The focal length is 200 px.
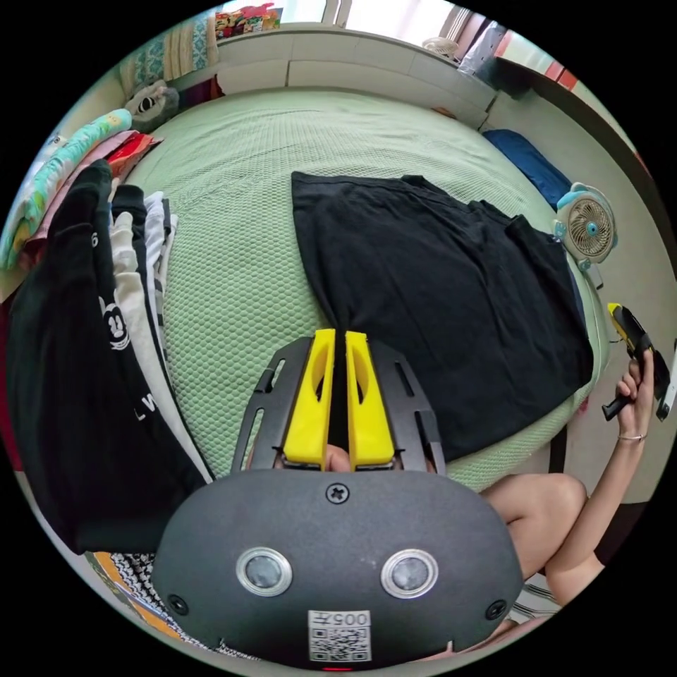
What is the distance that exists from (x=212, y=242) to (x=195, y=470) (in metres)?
0.234

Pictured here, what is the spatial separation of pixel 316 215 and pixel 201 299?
0.534 ft

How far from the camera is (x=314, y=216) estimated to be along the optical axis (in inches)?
8.24

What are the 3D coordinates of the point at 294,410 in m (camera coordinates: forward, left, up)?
(0.077, 0.019, -0.028)

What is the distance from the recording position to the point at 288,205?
213mm

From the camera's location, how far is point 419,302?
21.5cm

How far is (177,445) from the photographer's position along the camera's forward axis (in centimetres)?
10.9

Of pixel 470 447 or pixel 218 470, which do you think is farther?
pixel 470 447

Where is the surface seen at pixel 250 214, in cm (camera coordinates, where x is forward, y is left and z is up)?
(20.1, 11.3, 15.9)

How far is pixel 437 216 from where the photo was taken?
0.251m

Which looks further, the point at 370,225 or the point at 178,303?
the point at 370,225

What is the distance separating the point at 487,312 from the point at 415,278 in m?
0.119

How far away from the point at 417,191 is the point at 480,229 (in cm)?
12.8

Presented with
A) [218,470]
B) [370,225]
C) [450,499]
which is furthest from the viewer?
[370,225]

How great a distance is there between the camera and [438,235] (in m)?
0.246

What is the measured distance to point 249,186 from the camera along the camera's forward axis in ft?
0.697

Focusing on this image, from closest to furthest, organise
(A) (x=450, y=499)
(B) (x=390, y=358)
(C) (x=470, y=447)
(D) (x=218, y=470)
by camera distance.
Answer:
1. (A) (x=450, y=499)
2. (B) (x=390, y=358)
3. (D) (x=218, y=470)
4. (C) (x=470, y=447)

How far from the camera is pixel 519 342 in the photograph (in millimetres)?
228

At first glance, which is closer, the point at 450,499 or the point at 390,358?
the point at 450,499

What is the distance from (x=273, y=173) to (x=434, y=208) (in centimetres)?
25.7

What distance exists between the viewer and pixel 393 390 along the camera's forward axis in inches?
3.38

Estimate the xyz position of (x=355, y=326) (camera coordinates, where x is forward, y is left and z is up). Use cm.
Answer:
(19.8, -1.4, 1.7)

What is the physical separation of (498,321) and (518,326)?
0.048 m
